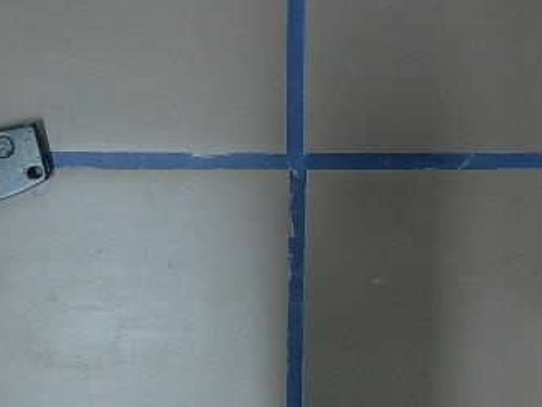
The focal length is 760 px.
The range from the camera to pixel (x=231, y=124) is 465 millimeters.
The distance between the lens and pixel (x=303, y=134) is 468 millimeters.
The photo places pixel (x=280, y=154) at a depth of 468 millimeters.
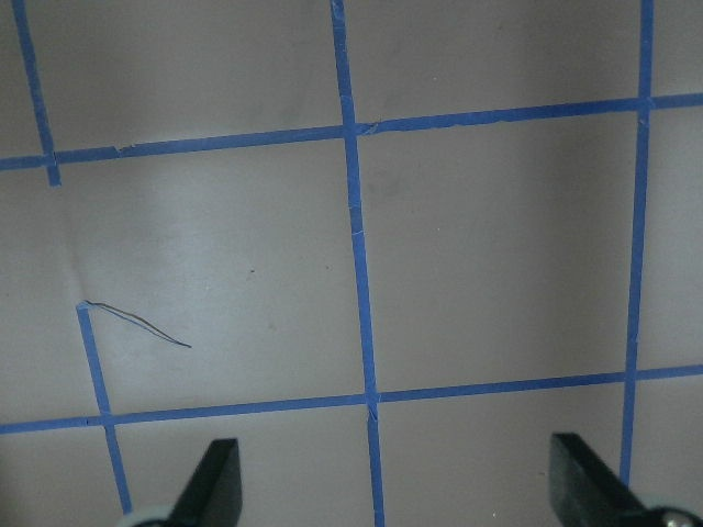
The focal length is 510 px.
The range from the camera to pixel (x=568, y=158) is 422 millimeters.
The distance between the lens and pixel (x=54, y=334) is 455 millimeters.
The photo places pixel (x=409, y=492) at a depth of 498 millimeters.
